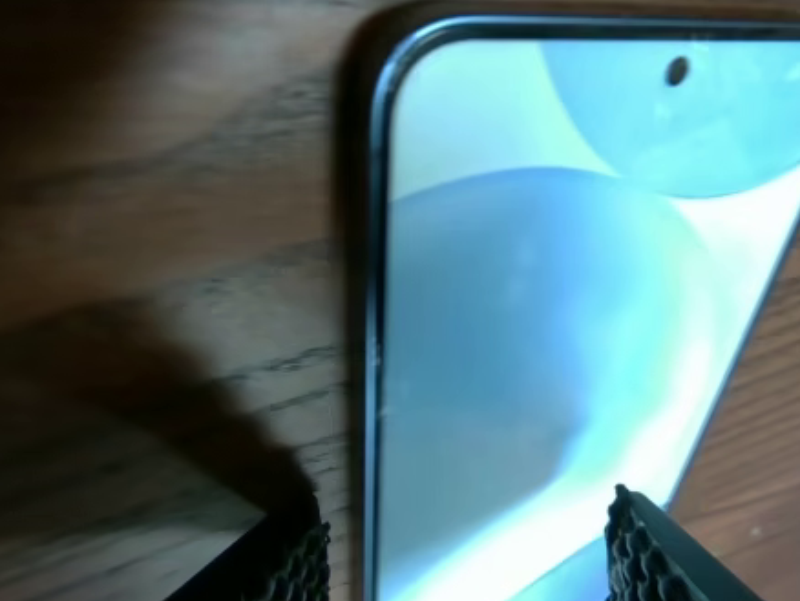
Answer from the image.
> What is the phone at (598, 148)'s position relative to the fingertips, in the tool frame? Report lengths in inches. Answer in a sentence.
For the tool tip to get to the phone at (598, 148), move it 0.8 inches to the right, 2.3 inches up and 0.1 inches forward.
